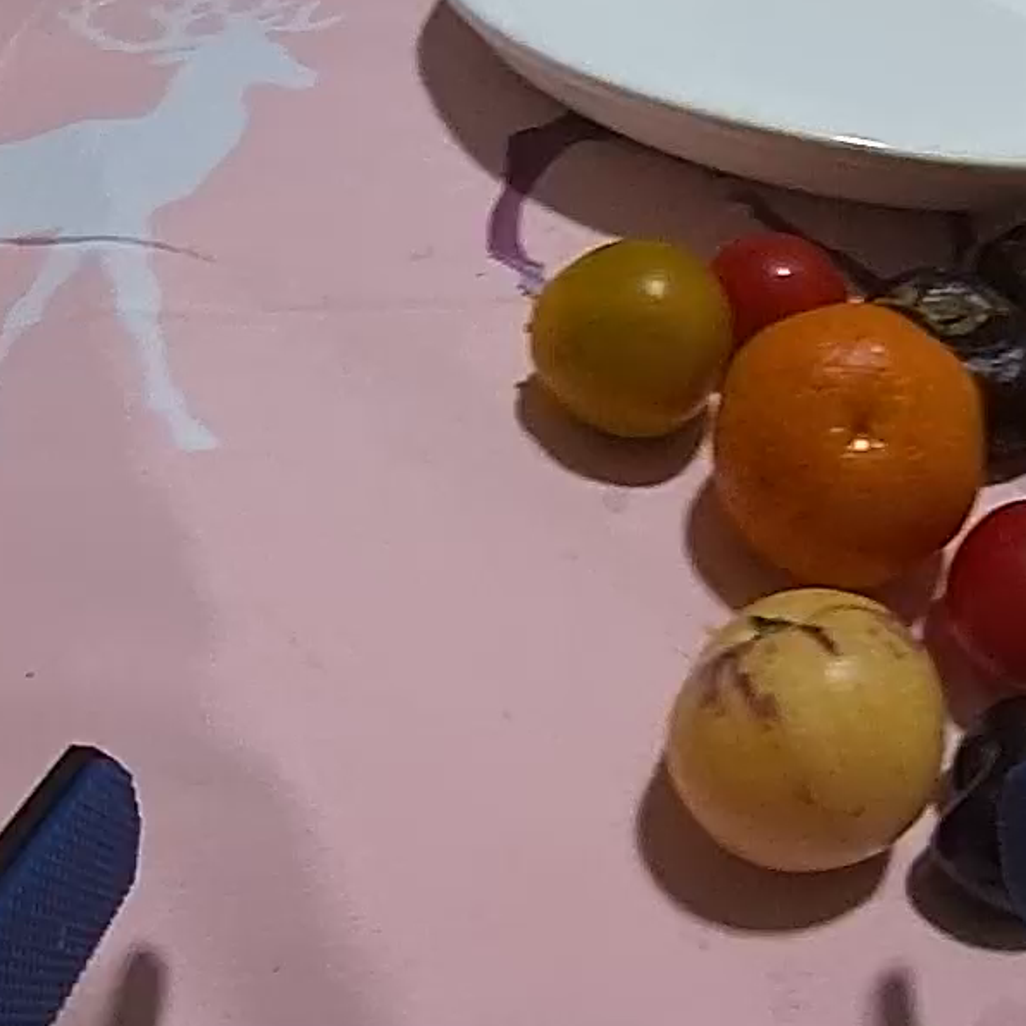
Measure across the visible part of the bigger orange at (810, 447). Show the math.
True span ≈ 4.5 cm
Edge pixels: (715, 447), (983, 447)
Span in pixels = 983 − 715 = 268 px
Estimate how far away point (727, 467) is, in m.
0.173
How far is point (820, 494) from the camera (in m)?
0.162
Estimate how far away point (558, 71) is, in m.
0.239
